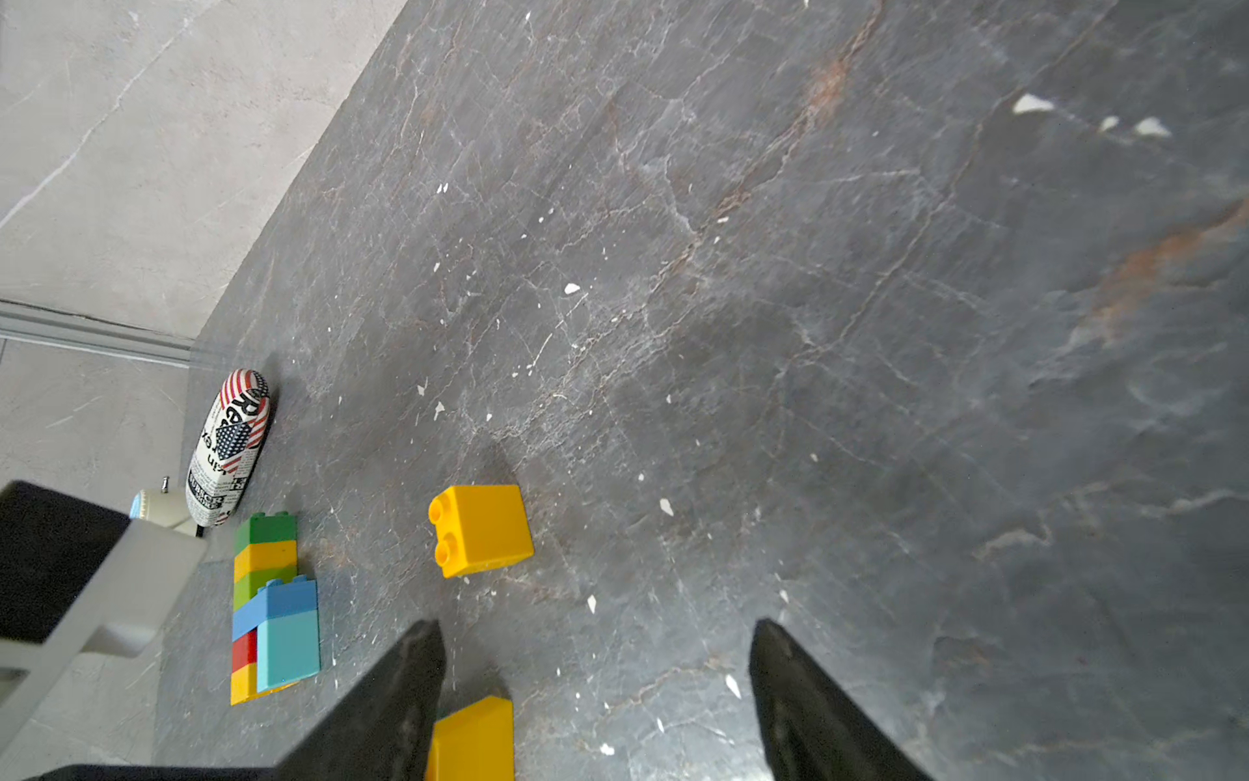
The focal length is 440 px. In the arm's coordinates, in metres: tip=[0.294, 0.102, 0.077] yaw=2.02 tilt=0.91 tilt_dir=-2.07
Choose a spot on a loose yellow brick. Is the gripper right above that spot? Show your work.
Loose yellow brick: at (484, 532)
Spot straight below the gripper: (725, 590)
Offset right in the image ≈ -0.093 m
Offset up in the image ≈ 0.015 m
Image right, in the arm's axes = (cos(yaw), sin(yaw)) = (cos(2.02), sin(2.02)) = (-0.434, 0.901)
Image up, in the arm's axes = (-sin(yaw), cos(yaw)) = (-0.901, -0.434)
Move = offset right × image right + offset up × image up = -0.093 × (-0.434, 0.901) + 0.015 × (-0.901, -0.434) = (0.027, -0.090) m
Target = tip + move = (0.294, 0.102) + (0.027, -0.090) = (0.321, 0.012) m
Length of the move = √(0.027² + (-0.090)²) = 0.094 m
Lined up (within 0.02 m)? 0.094 ≥ 0.02, so no
